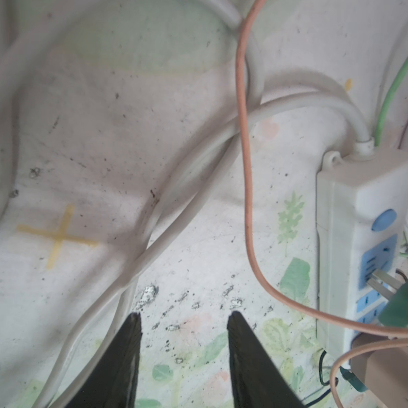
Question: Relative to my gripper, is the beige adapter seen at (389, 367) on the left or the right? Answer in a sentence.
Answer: For alignment with the beige adapter seen at (389, 367), the direction of travel is right.

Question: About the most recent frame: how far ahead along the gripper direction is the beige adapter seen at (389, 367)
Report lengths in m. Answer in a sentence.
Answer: Looking down the gripper's axis, the fingertips are behind the beige adapter seen at (389, 367) by 0.036m.

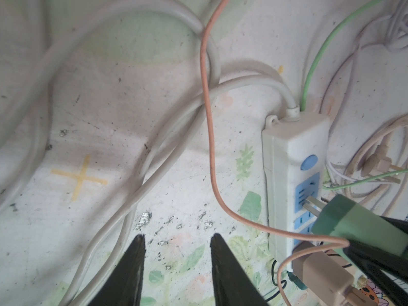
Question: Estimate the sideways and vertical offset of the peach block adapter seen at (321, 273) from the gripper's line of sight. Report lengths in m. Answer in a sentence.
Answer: For the TCP to aim directly at the peach block adapter seen at (321, 273), the required in-plane correction is 0.150m right and 0.101m down.

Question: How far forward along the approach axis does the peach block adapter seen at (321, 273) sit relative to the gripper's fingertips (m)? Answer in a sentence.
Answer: Counting only the direction the gripper points, the peach block adapter seen at (321, 273) is ahead of the jaw tips by 0.042m.

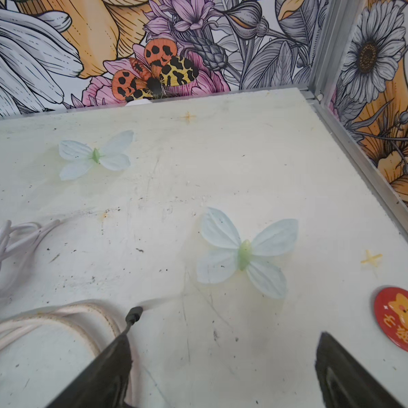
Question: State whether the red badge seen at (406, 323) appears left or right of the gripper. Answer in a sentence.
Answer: To line up with the red badge seen at (406, 323), the gripper must shift right.

